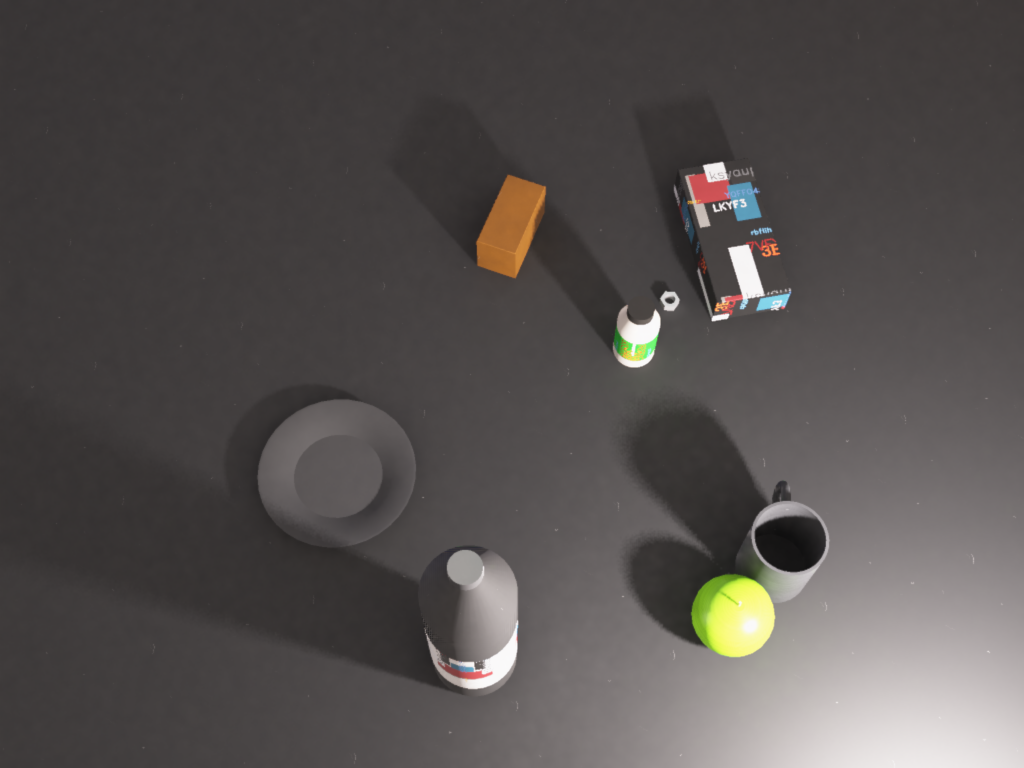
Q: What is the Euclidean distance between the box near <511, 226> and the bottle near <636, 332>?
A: 0.20 m
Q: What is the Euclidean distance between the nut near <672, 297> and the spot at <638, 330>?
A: 0.12 m
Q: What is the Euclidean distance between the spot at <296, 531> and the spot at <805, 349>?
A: 0.61 m
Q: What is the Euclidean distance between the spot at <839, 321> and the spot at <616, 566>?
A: 0.40 m
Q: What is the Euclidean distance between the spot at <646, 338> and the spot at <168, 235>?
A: 0.59 m
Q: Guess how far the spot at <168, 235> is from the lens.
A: 1.57 m
